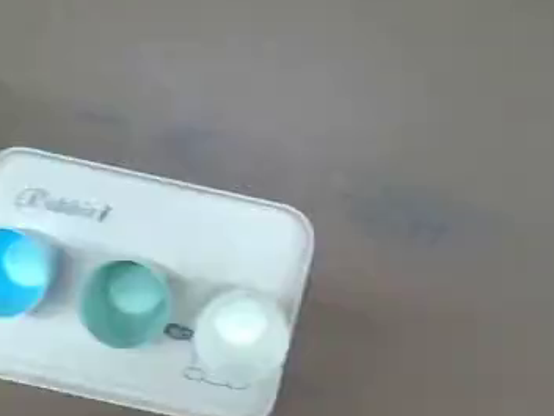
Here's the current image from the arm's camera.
The blue cup seen at [5, 272] lies at a distance from the white tray seen at [156, 218] of about 15 centimetres.
Seen from the camera, the white tray seen at [156, 218] lies at a depth of 56 centimetres.
The distance separating the point at [449, 239] and the point at [493, 18] is roughly 20 centimetres.
